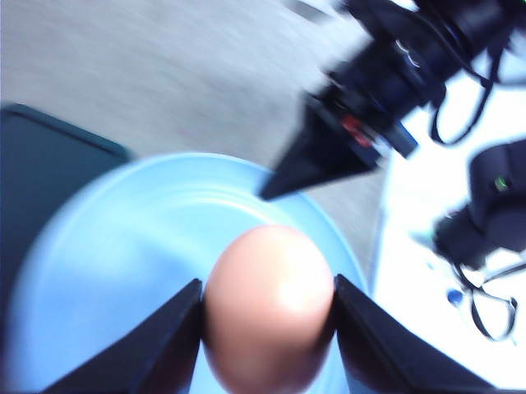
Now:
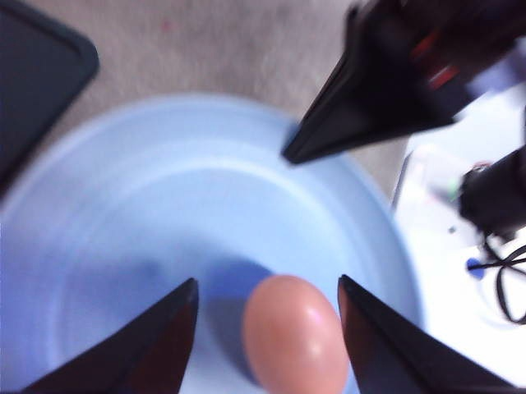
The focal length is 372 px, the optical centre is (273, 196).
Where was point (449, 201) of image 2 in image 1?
[428, 243]
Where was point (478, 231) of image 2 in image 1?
[452, 265]
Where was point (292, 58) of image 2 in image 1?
[282, 143]
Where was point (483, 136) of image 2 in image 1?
[448, 185]
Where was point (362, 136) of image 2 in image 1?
moved
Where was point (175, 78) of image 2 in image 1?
hidden
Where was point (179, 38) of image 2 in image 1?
[194, 140]
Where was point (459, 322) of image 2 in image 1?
[446, 342]
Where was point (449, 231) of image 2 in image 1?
[429, 267]
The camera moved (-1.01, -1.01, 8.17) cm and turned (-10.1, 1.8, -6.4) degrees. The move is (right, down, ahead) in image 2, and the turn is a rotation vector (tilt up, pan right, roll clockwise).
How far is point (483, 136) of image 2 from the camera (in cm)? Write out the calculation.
Match in image 1: (448, 185)
Lens distortion: small
Corrected for the turn = (448, 185) rotated by (10.1, -1.8, 6.4) degrees = (440, 138)
Disparity in x = 440 - 483 = -43 px
Pixels from centre = 440 - 273 = 167 px
Depth = (focal length * move right - pixels from centre * move ahead) / disparity = (372 * (-1.01) - 167 * 8.17) / (-43) = (-375.72 - 1364.39) / (-43) = -1740.11 / (-43) = 40.5 cm
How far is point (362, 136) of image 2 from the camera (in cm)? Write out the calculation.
Match in image 1: it moved, so can't triangulate
Depth ~ 19.6 cm
